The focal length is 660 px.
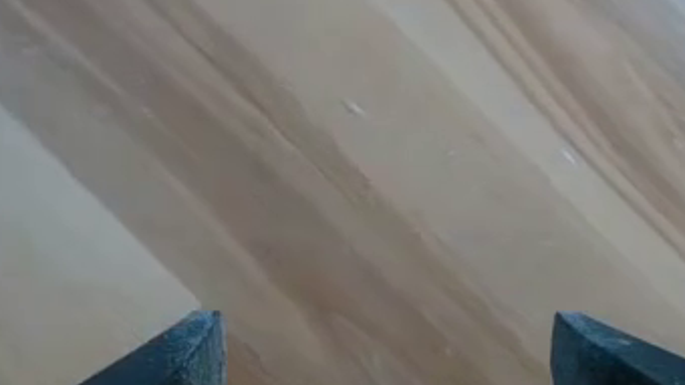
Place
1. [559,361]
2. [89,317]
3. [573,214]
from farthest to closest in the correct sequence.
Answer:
[573,214]
[89,317]
[559,361]

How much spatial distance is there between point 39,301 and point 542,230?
129 millimetres

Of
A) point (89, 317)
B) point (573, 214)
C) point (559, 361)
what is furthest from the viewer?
point (573, 214)

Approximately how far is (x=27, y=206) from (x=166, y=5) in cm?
6.1

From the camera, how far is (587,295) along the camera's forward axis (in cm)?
17.6

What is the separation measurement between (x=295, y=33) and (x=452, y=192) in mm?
59

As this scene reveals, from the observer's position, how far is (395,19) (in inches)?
7.09

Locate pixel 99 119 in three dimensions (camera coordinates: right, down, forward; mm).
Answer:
(-60, -18, 161)

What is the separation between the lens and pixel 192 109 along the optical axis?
0.166 metres

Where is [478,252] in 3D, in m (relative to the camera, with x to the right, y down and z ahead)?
(0.036, 0.016, 0.173)

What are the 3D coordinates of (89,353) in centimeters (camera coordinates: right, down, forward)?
(-6.0, 3.8, 15.1)

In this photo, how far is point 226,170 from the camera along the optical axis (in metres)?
0.165

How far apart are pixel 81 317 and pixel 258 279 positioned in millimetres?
43

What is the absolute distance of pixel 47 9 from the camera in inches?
6.45

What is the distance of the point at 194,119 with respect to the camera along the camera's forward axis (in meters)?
0.166

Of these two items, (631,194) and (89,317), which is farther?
(631,194)

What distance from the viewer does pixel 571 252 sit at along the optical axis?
17.7 cm

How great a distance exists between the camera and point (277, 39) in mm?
173

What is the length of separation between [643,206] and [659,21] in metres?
0.056

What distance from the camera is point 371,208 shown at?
17.0 centimetres

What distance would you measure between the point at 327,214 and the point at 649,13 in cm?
11.4

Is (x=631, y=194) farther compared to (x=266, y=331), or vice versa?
(x=631, y=194)
